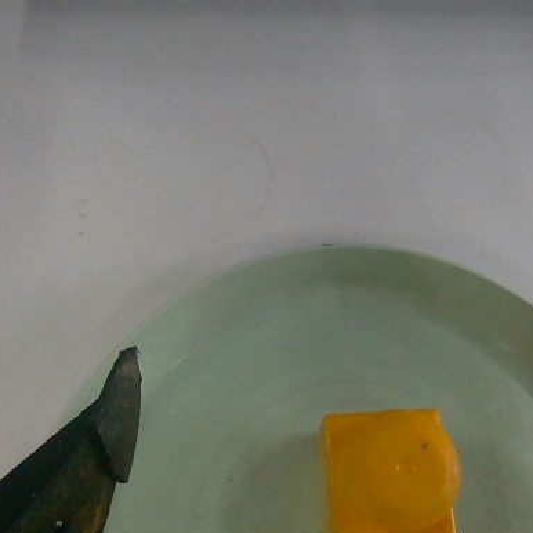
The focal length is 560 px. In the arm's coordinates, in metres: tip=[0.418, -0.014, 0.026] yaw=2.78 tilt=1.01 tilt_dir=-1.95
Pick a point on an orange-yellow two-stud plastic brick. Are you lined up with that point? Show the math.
Orange-yellow two-stud plastic brick: at (396, 511)
Spot straight below the gripper: (351, 444)
Gap right in the picture ≈ 0.010 m
Gap up in the picture ≈ -0.014 m
Picture right, in the arm's axes = (cos(yaw), sin(yaw)) = (cos(2.78), sin(2.78)) = (-0.935, 0.354)
Picture up, in the arm's axes = (-sin(yaw), cos(yaw)) = (-0.354, -0.935)
Move = gap right × picture right + gap up × picture up = 0.010 × (-0.935, 0.354) + (-0.014) × (-0.354, -0.935) = (-0.004, 0.017) m
Target = tip + move = (0.418, -0.014) + (-0.004, 0.017) = (0.414, 0.003) m
Length of the move = √((-0.004)² + 0.017²) = 0.017 m
Lined up (within 0.02 m)? 0.017 < 0.02, so yes
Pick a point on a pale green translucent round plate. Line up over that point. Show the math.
Pale green translucent round plate: at (274, 345)
Spot straight below the gripper: (351, 444)
Gap right in the picture ≈ -0.021 m
Gap up in the picture ≈ 0.043 m
Picture right, in the arm's axes = (cos(yaw), sin(yaw)) = (cos(2.78), sin(2.78)) = (-0.935, 0.354)
Picture up, in the arm's axes = (-sin(yaw), cos(yaw)) = (-0.354, -0.935)
Move = gap right × picture right + gap up × picture up = -0.021 × (-0.935, 0.354) + 0.043 × (-0.354, -0.935) = (0.004, -0.048) m
Target = tip + move = (0.418, -0.014) + (0.004, -0.048) = (0.422, -0.062) m
Length of the move = √(0.004² + (-0.048)²) = 0.048 m
Already lined up (within 0.02 m)? 0.048 ≥ 0.02, so no
